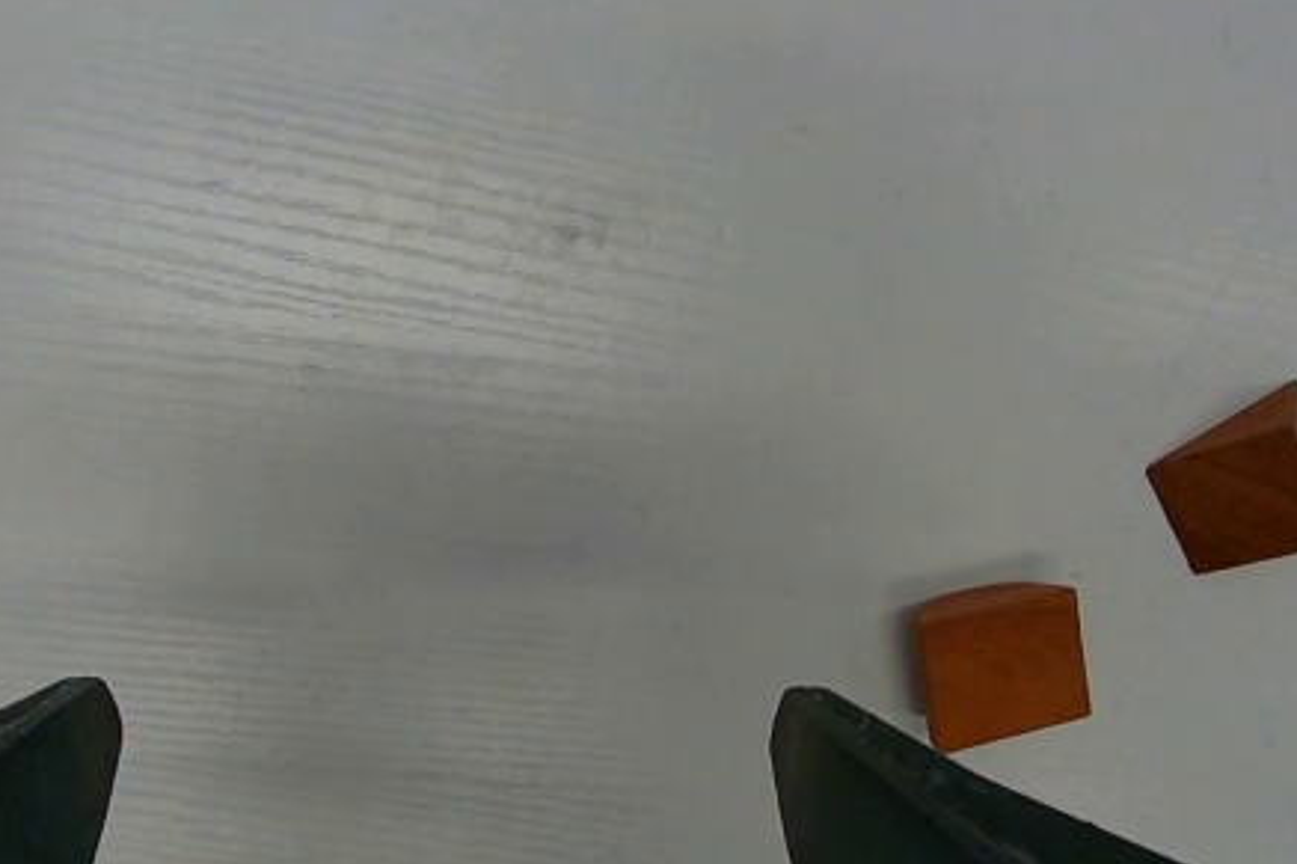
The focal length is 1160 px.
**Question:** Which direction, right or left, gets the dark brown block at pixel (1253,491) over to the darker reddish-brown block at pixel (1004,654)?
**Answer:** left

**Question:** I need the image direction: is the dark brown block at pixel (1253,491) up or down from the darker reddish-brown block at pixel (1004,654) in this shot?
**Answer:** up

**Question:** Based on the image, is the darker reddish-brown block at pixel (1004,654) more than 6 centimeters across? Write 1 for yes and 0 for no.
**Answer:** 0

